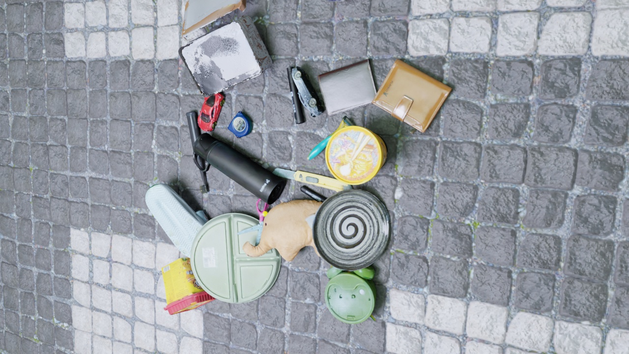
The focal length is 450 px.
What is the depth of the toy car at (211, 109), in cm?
113.2
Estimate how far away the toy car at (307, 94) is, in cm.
101.4
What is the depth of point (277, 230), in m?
1.004
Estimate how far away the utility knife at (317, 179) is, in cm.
105.7
